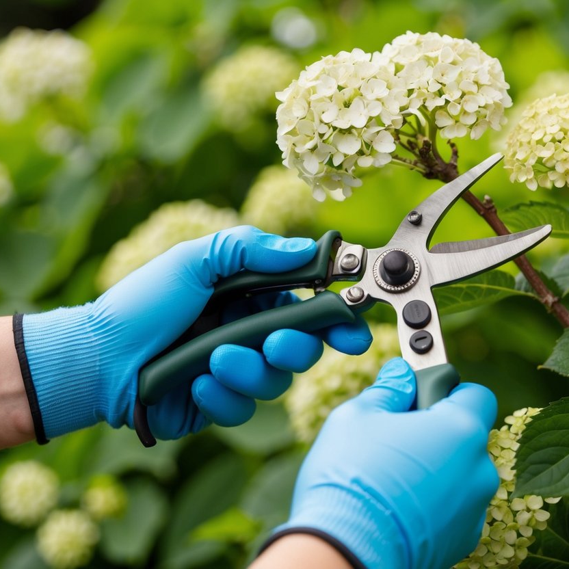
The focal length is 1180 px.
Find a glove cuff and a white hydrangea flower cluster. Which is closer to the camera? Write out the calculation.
Glove cuff: at (62, 369), depth ≈ 64.4 cm
White hydrangea flower cluster: at (381, 105), depth ≈ 53.9 cm
Compare the depths: 53.9 < 64.4
Closer: white hydrangea flower cluster
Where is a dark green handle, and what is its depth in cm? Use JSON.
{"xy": [237, 335], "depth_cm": 59.5}
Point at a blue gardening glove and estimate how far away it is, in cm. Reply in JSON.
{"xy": [152, 321], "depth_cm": 62.6}
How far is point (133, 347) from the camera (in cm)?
63.3
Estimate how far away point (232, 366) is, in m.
0.59
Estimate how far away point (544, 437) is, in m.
0.52
